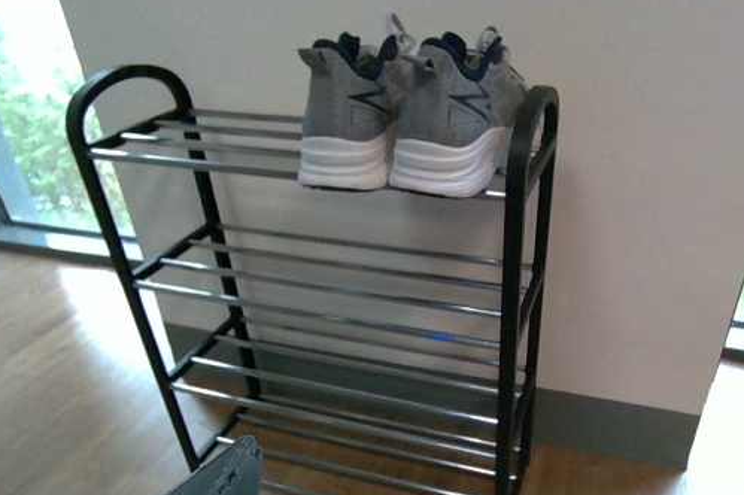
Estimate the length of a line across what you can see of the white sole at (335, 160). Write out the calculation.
Actual span ≈ 8.4 cm
Endpoints: (301, 160), (389, 160)
Span in the image = 389 - 301 = 88 px
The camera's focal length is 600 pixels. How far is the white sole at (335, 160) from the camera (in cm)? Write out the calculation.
Depth = focal length × actual span / span in the image = 600 × 8.4 / 88 = 57.3 cm
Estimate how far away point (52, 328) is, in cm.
130.6
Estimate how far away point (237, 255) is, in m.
0.901
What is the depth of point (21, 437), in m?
1.026
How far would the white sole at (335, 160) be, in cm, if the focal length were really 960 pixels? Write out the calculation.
Depth = focal length × actual span / span in the image = 960 × 8.4 / 88 = 91.6 cm
